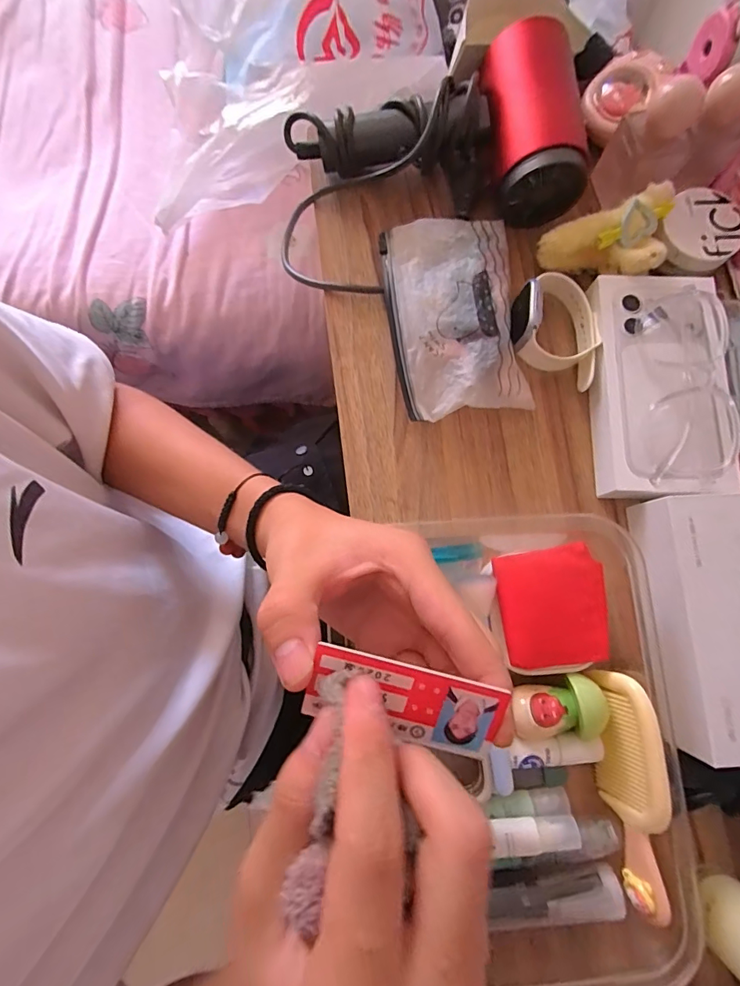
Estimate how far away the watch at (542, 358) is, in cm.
34.6
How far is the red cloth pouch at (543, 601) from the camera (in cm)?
29.6
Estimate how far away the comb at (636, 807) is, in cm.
27.6
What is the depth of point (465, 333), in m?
0.340
